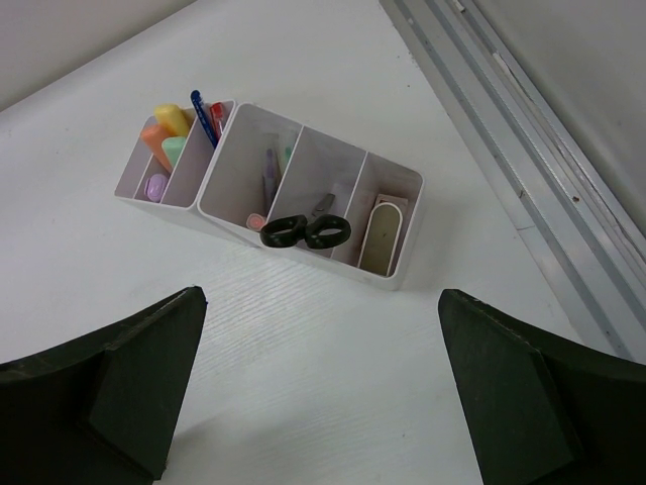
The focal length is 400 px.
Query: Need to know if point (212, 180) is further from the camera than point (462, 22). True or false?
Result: False.
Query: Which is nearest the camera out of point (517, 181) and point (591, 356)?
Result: It's point (591, 356).
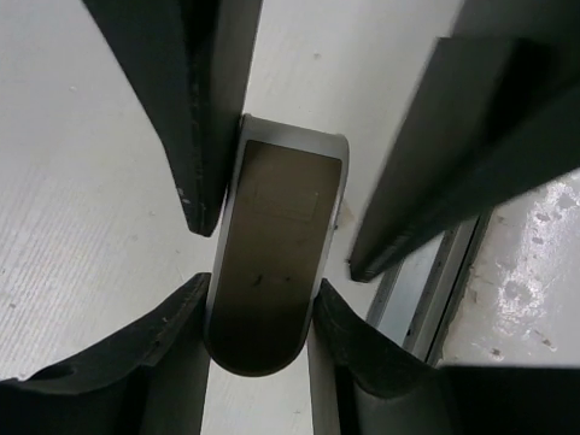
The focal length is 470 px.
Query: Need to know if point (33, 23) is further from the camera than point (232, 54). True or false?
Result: True.
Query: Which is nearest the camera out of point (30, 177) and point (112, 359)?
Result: It's point (112, 359).
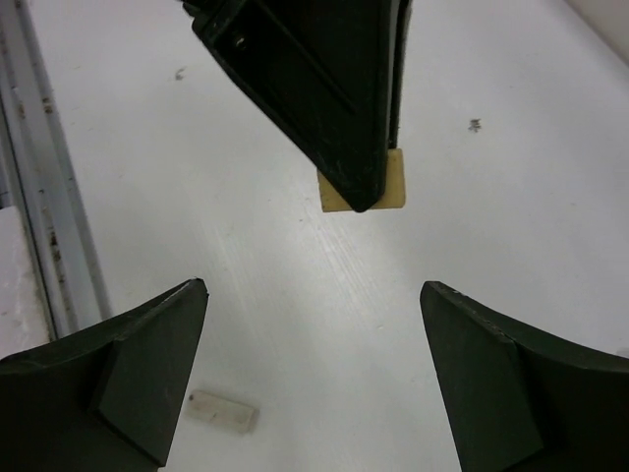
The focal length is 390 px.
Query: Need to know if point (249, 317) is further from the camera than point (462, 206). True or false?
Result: False.
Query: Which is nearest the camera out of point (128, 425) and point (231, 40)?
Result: It's point (128, 425).
